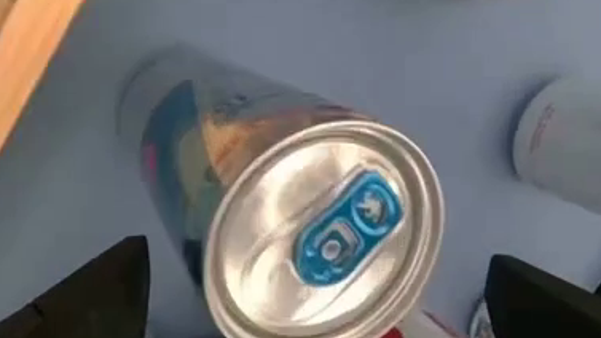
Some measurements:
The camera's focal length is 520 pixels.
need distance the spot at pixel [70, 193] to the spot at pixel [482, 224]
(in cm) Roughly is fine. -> Approx. 22 cm.
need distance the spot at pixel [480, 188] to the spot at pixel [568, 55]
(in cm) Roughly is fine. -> Approx. 9 cm.
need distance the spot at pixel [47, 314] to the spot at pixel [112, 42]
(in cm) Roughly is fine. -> Approx. 14 cm.
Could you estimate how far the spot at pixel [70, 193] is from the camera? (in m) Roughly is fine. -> Approx. 0.20 m.
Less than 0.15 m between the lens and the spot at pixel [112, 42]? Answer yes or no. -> No.
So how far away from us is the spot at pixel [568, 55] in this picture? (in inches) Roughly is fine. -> Approx. 12 in.
